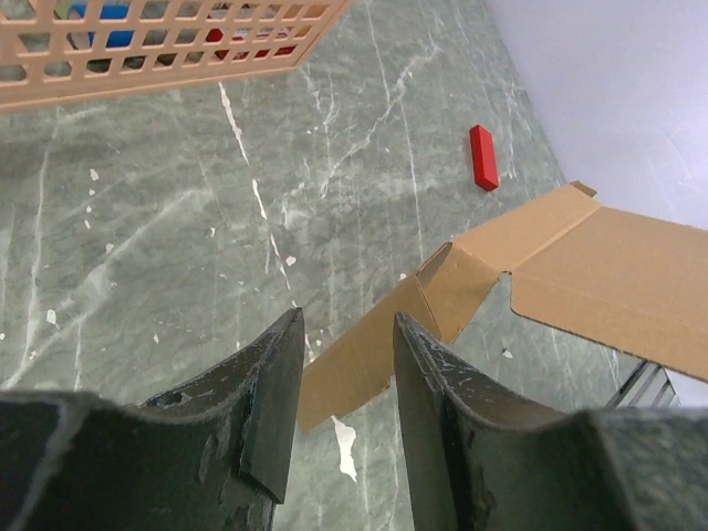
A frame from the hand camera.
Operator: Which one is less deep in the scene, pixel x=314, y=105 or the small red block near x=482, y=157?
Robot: That's pixel x=314, y=105.
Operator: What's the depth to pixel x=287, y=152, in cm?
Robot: Close to 33.7 cm.
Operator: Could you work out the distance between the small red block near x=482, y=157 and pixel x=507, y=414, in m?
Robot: Straight line: 0.494 m.
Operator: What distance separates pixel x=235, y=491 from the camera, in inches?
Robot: It's roughly 3.1 in from the lens.
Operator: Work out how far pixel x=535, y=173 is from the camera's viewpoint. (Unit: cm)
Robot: Depth: 64.5 cm.
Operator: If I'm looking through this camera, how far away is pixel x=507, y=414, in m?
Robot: Estimated at 0.067 m.
